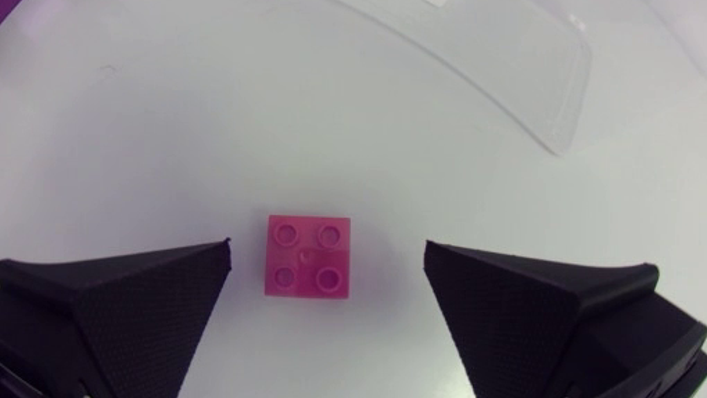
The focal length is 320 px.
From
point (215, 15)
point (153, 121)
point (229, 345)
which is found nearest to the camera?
point (229, 345)

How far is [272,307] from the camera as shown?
0.419ft

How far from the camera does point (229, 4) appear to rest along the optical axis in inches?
6.62

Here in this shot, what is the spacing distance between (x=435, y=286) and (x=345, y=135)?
0.274 feet

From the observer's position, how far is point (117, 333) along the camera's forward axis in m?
0.044

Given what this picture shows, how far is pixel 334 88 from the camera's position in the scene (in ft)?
0.512

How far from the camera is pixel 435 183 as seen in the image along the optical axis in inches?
5.79

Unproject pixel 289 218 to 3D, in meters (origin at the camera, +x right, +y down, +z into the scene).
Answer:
(-0.024, 0.007, 0.117)

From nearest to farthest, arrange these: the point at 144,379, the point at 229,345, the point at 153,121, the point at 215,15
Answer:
the point at 144,379, the point at 229,345, the point at 153,121, the point at 215,15

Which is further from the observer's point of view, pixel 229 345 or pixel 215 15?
pixel 215 15

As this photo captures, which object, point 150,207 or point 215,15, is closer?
point 150,207

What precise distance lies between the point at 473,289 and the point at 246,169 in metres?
0.111

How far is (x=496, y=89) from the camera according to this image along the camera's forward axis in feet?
0.538

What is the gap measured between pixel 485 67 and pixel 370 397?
0.615 ft

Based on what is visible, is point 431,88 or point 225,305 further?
point 431,88

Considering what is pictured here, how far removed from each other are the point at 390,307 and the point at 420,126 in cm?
8.8

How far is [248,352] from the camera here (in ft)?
0.399

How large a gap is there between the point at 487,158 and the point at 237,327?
0.475 ft

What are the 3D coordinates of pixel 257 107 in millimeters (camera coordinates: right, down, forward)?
(-49, -46, 150)

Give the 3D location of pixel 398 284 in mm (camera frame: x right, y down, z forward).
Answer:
(20, 38, 134)

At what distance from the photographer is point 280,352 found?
0.404ft

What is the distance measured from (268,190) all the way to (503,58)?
0.163 metres

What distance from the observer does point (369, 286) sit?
133mm
